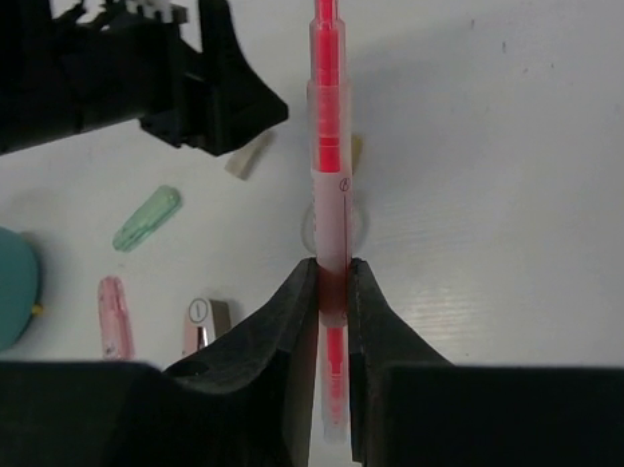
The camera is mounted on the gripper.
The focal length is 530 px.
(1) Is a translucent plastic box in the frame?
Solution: no
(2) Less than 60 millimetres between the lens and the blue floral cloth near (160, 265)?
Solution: no blue floral cloth in view
